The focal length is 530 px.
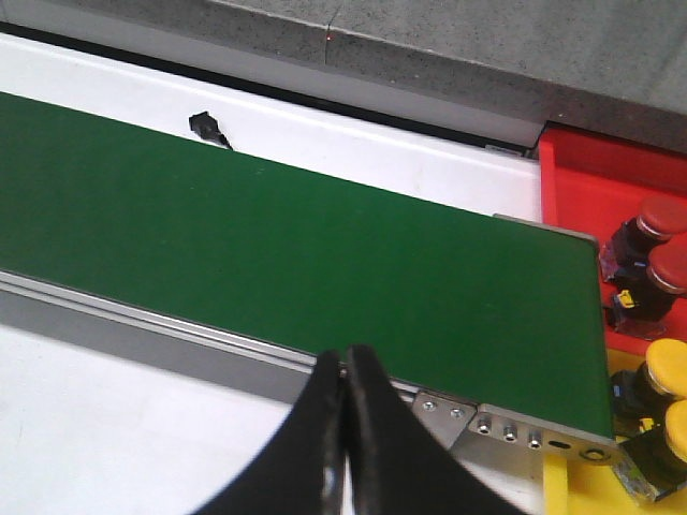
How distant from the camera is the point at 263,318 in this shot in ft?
1.012

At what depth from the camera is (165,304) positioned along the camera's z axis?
30.6 centimetres

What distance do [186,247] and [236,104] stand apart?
261 mm

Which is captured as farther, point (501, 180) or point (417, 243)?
point (501, 180)

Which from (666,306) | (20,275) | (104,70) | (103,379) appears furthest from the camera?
(104,70)

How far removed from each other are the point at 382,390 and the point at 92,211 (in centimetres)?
30.7

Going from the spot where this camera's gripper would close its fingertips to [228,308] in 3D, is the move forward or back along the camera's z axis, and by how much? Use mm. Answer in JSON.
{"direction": "forward", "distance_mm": 193}

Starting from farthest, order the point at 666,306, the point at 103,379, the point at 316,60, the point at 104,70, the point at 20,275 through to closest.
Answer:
the point at 104,70 > the point at 316,60 > the point at 666,306 > the point at 103,379 > the point at 20,275

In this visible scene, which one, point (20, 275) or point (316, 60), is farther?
point (316, 60)

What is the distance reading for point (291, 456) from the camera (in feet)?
0.240

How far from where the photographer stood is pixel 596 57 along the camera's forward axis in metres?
0.505

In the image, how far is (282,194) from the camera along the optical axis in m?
0.374

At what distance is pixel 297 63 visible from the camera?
52.6 cm

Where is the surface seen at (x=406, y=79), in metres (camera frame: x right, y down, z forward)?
(0.062, -0.156, 0.502)

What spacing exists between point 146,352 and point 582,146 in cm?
43.2

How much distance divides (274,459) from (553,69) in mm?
495

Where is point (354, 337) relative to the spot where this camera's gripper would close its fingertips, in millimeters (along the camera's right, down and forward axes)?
(5, 22, 191)

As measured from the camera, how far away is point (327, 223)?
0.361 m

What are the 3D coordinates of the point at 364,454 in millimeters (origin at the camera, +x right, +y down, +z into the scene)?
(3, 30, 75)

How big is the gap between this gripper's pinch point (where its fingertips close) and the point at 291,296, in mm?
206

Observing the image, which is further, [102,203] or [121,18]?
[121,18]

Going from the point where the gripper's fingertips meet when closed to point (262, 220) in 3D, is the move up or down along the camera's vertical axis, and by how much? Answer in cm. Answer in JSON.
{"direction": "up", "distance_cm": 4.8}

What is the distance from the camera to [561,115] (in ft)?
1.608

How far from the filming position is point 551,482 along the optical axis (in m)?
0.316

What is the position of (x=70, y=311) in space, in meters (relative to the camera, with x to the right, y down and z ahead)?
(-0.162, 0.040, 0.319)

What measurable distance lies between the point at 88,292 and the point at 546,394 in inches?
10.50

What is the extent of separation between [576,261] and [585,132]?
0.195m
